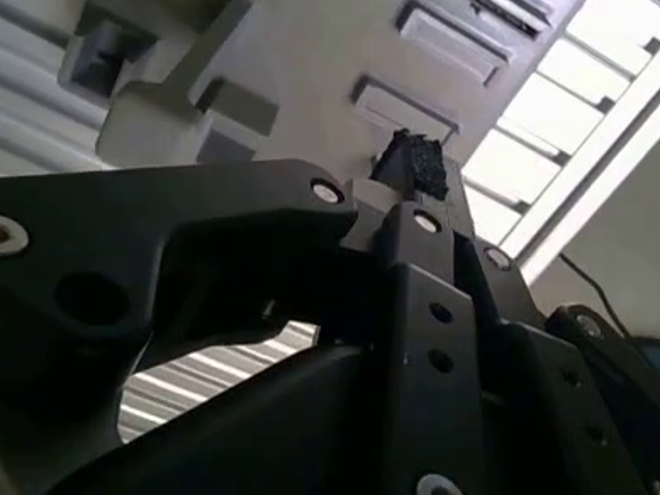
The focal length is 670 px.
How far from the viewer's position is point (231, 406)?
0.074 metres

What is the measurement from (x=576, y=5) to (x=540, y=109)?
6.1 cm

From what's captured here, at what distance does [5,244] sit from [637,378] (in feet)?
0.289

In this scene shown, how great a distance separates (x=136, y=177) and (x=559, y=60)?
306mm

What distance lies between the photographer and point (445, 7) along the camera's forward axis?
0.325 metres

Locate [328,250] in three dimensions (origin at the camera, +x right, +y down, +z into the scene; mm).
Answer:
(0, 0, 109)

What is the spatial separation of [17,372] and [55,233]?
0.052 ft

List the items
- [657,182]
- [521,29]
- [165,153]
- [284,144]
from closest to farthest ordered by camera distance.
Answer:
[165,153]
[521,29]
[284,144]
[657,182]

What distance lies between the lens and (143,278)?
76 mm

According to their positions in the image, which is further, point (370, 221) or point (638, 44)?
point (638, 44)

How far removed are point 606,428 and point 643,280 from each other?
146.8 cm

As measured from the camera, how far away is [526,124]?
36.7 centimetres

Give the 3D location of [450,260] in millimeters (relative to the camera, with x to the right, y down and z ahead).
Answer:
(20, 2, 112)

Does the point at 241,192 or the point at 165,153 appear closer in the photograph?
the point at 241,192

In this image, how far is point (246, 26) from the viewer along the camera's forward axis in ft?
1.125

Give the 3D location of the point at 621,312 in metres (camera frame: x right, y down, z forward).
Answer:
(0.654, 0.147, 1.455)

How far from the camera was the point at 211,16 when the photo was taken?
1.124 feet

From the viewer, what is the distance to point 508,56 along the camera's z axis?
0.335 metres

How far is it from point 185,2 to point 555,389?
0.309 m

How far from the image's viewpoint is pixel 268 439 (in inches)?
2.82

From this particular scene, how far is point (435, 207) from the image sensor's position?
0.133m

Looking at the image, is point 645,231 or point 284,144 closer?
point 284,144

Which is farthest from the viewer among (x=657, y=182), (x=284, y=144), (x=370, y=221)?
(x=657, y=182)
